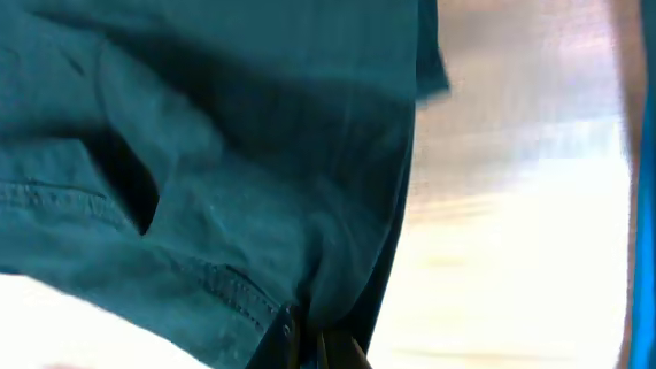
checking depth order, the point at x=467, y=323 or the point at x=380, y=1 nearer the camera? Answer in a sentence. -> Of the point at x=467, y=323 and the point at x=380, y=1, the shallower in depth is the point at x=380, y=1.
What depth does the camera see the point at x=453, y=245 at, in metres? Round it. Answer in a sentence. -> From the viewpoint of this photo, the point at x=453, y=245 is 0.27 meters away.
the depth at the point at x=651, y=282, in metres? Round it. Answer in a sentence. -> The distance between the lens and the point at x=651, y=282 is 0.24 meters.
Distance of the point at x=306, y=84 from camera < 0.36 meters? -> yes
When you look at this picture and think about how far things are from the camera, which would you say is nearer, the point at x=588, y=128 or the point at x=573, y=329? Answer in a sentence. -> For the point at x=588, y=128 versus the point at x=573, y=329, closer to the camera is the point at x=588, y=128.
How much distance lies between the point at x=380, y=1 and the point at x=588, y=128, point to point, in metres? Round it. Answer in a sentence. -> The real-world distance between the point at x=380, y=1 and the point at x=588, y=128 is approximately 0.14 meters.
